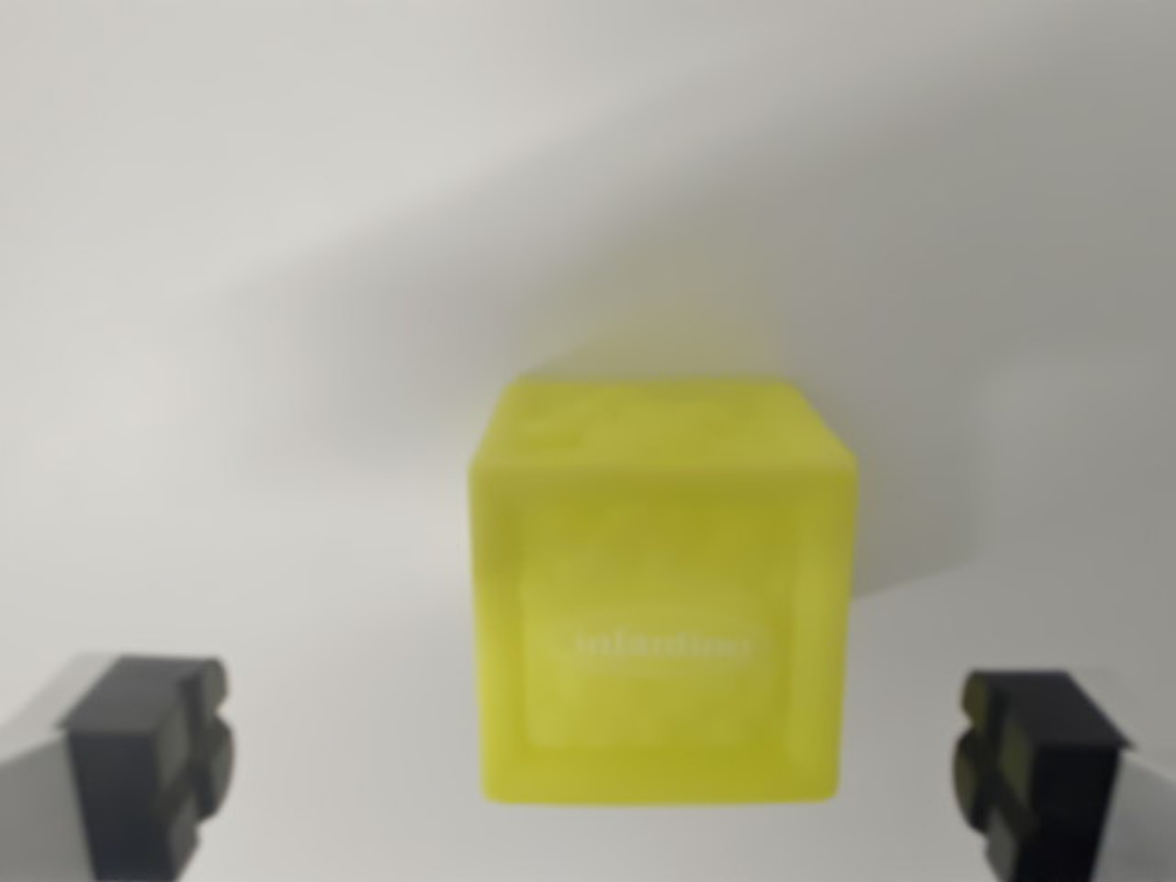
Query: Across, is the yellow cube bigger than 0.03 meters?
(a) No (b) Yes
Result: b
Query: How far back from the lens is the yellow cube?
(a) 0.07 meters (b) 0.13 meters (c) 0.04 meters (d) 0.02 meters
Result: b
